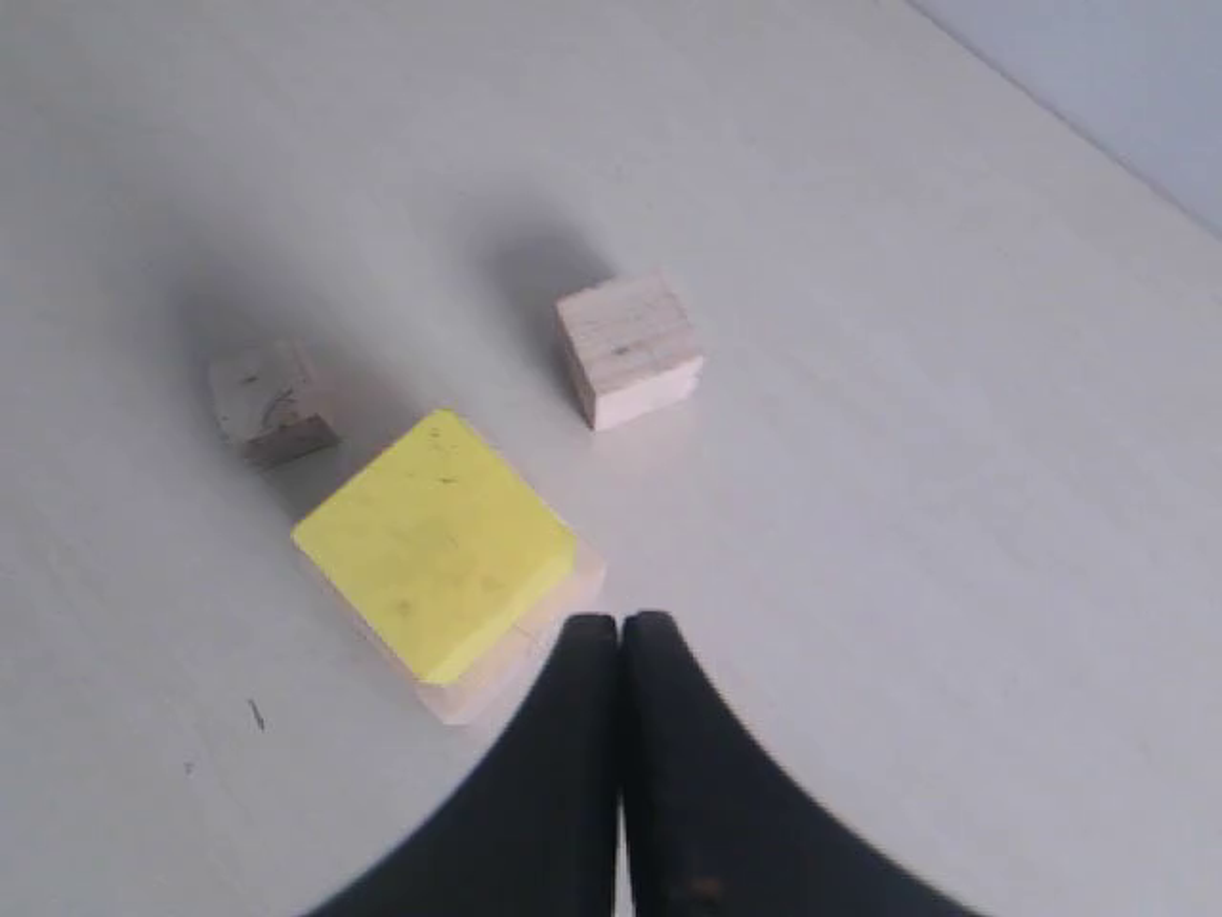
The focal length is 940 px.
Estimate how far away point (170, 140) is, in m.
0.476
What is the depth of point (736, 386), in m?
0.444
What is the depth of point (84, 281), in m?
0.451
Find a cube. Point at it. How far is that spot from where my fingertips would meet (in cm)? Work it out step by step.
Where the fingertips would meet: at (621, 686), depth ≈ 12.0 cm
Cube: at (634, 354), depth ≈ 39.4 cm
Ahead = object depth - fingertip depth = 39.4 - 12.0 = 27.4 cm
Right of the fingertips ≈ 0.9 cm
Down from the fingertips ≈ -6.2 cm
Distance = √(ahead² + right² + down²) = √(27.4² + 0.9² + (-6.2)²) = 28.1 cm
